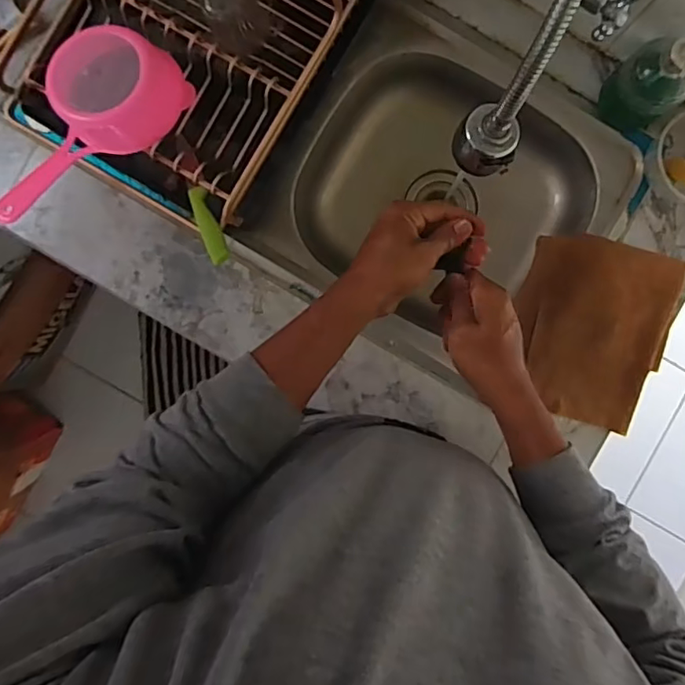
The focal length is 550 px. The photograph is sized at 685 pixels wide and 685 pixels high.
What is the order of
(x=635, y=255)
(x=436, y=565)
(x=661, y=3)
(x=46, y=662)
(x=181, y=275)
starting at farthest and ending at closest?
(x=181, y=275)
(x=635, y=255)
(x=661, y=3)
(x=436, y=565)
(x=46, y=662)

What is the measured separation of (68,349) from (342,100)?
1.139 metres

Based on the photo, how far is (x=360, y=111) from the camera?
2.304 ft

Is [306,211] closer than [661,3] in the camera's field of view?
No

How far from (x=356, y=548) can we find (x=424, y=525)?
0.180 feet

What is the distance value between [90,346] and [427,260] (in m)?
1.286

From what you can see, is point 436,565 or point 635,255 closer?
point 436,565

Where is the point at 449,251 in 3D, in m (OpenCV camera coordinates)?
(0.103, -0.088, 0.506)

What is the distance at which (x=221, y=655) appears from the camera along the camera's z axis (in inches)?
9.73

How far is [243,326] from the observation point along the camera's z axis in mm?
700

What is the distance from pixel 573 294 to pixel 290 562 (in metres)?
0.481

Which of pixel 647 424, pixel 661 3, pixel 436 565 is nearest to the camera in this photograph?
pixel 436 565

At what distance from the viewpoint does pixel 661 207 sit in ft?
2.058

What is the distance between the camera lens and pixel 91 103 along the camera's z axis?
0.574 m

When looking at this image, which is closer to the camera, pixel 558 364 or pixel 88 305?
pixel 558 364

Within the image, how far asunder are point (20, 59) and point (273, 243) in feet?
1.095

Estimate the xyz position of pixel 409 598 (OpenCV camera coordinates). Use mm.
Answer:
(36, 126, 295)

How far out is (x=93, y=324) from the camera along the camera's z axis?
154.7 cm

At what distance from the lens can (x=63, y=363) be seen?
1.543 metres

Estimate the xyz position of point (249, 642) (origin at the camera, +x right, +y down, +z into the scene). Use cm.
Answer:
(-3.6, 12.2, 25.6)

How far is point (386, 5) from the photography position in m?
0.600

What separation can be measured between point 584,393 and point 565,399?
24 millimetres

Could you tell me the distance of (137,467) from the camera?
1.389 ft
